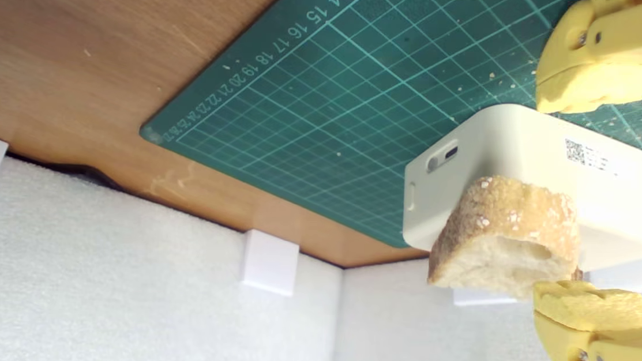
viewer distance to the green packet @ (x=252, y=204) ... Green packet not visible.
